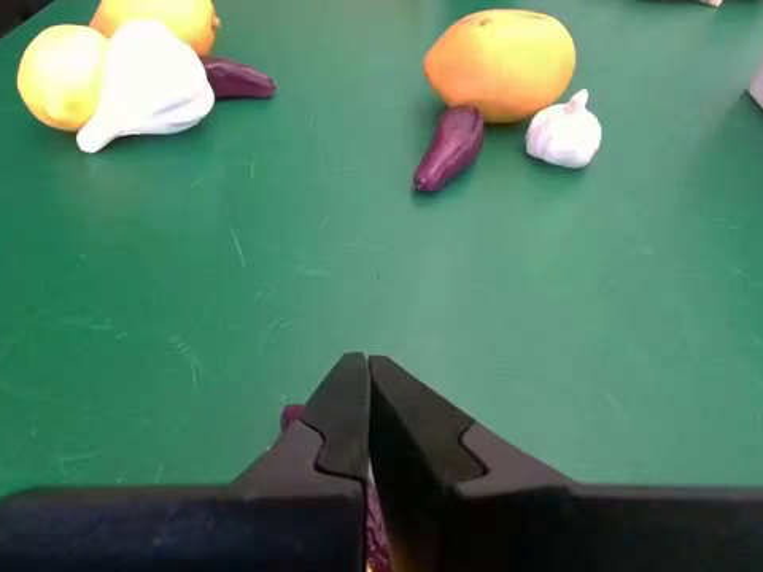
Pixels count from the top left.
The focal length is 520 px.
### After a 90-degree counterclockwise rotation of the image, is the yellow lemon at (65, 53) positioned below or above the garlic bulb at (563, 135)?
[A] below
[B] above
A

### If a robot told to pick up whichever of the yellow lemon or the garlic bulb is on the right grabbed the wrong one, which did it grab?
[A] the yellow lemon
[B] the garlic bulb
A

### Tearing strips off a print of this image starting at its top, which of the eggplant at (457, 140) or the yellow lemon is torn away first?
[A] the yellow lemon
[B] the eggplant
A

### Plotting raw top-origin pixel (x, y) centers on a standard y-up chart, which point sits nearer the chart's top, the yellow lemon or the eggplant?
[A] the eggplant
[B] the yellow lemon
A

